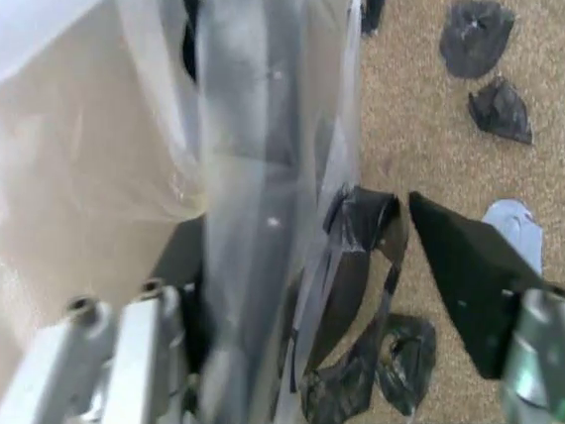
<question>does pixel (404,111) sit further than 70 centimetres away from the lens
Reply YES or NO.</question>
<answer>NO</answer>
<question>Pixel (456,25) or pixel (554,145): which one is farther away from the camera?</question>
<answer>pixel (456,25)</answer>
<question>What is the depth value of pixel (385,156), in cm? Digits only.</question>
<answer>33.1</answer>
<question>distance from camera to pixel (423,4), in cm? Digits only.</question>
<answer>33.8</answer>
<question>Depth of pixel (471,96) from the viewer, in cm? Digits only.</question>
<answer>30.6</answer>
